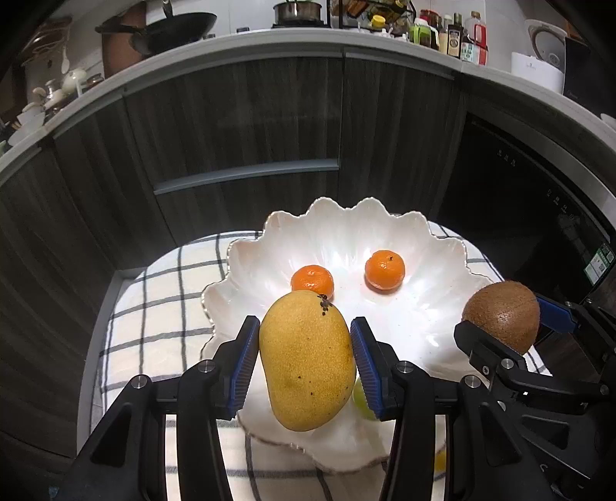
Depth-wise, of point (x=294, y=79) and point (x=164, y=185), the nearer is point (x=294, y=79).
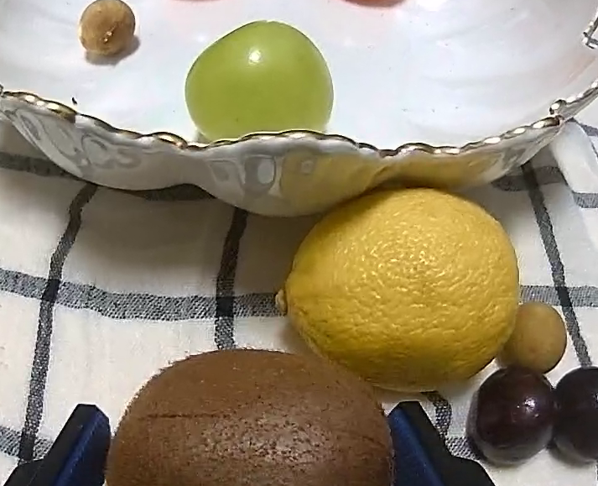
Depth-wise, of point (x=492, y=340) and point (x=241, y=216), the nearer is point (x=492, y=340).
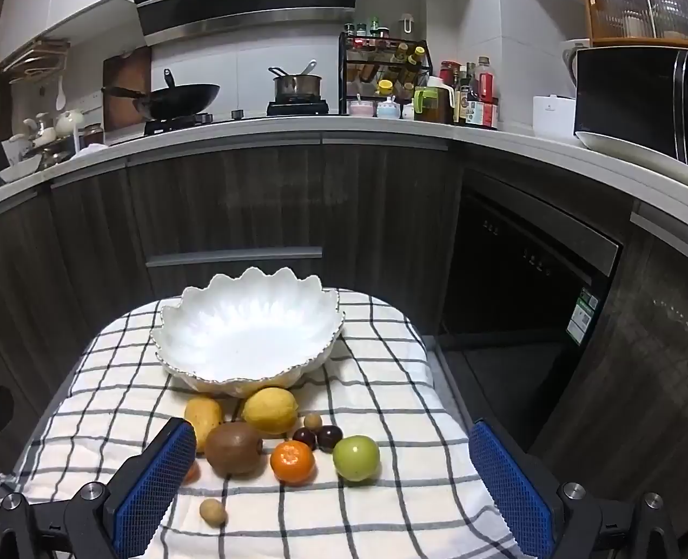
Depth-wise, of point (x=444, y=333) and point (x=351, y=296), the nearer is point (x=351, y=296).
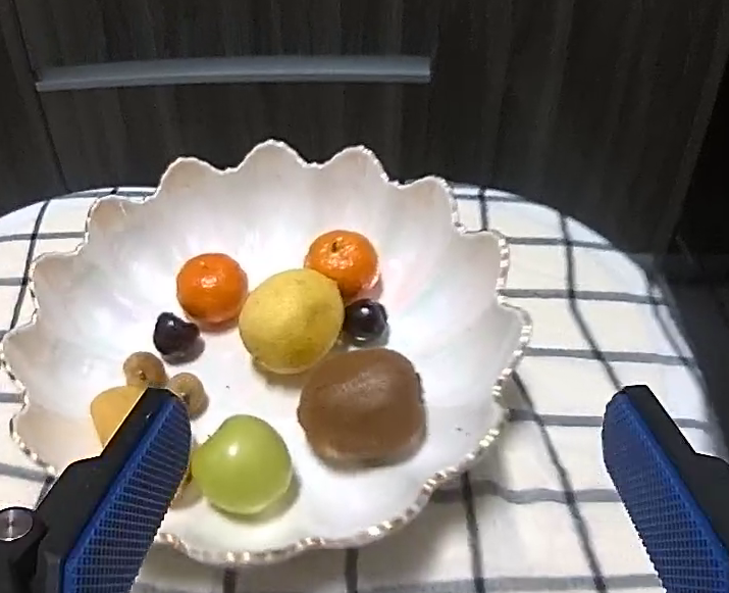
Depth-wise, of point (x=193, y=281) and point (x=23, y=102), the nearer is point (x=193, y=281).
